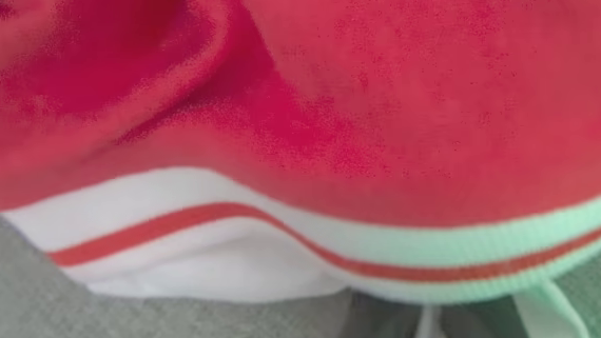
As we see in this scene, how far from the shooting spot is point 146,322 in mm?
116

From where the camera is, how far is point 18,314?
12.5cm

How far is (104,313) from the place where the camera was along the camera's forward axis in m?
0.120

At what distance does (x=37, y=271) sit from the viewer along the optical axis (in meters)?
0.124

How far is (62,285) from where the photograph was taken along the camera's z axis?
0.122m

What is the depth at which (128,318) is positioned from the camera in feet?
0.385

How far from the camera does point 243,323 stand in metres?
0.109
